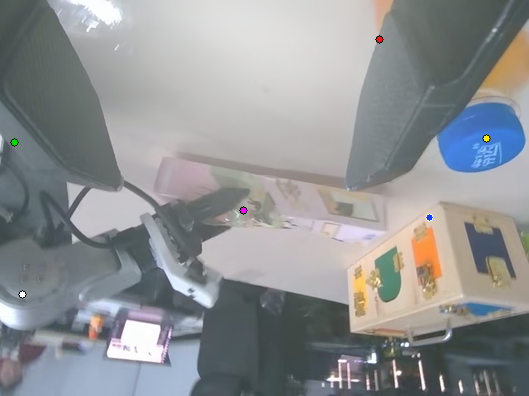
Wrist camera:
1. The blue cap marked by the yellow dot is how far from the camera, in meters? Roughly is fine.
0.12 m
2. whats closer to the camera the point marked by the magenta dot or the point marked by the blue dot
the point marked by the magenta dot
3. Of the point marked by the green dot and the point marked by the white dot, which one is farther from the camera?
the point marked by the white dot
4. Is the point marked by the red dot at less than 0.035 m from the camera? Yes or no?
no
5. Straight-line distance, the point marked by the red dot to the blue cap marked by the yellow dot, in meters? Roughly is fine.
0.07 m
